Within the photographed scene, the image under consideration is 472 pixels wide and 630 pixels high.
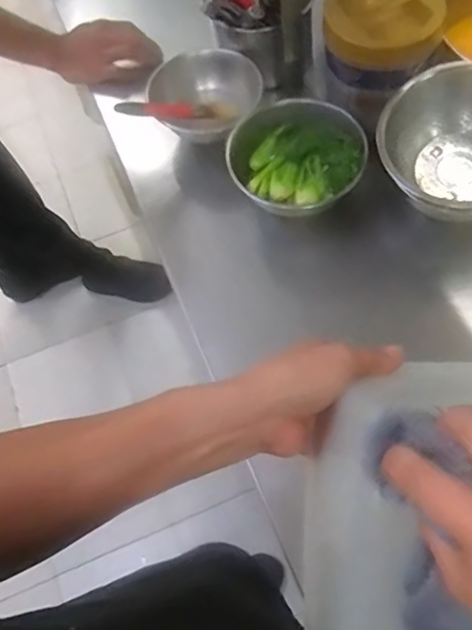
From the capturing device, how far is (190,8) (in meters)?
1.048

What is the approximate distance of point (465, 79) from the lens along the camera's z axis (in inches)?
27.12

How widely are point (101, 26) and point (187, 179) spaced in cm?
32.1

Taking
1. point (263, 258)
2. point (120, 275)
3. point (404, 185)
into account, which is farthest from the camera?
point (120, 275)

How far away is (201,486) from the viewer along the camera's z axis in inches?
57.74

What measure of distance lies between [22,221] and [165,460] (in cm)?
130.5

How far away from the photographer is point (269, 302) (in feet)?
2.717

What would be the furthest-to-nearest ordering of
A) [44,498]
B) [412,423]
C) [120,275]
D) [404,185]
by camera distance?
1. [120,275]
2. [404,185]
3. [44,498]
4. [412,423]

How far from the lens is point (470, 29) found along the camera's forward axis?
0.792m

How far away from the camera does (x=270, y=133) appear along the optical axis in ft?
2.550

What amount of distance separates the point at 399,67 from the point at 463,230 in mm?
217

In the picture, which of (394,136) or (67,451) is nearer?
(67,451)

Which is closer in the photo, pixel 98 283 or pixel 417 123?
pixel 417 123

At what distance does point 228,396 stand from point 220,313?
17.69 inches

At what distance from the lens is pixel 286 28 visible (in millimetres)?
741

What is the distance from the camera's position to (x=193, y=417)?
38.5 cm

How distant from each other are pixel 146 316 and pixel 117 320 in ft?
0.294

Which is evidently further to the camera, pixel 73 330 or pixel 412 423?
pixel 73 330

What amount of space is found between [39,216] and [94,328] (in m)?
0.414

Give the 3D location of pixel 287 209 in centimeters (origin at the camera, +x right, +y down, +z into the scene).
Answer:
(6.5, -12.9, 72.1)

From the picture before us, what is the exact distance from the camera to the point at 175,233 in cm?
82.6

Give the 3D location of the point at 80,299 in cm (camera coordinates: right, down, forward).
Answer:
(-47.3, -4.5, 183.9)

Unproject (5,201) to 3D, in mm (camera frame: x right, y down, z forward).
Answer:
(-549, -269, 1462)
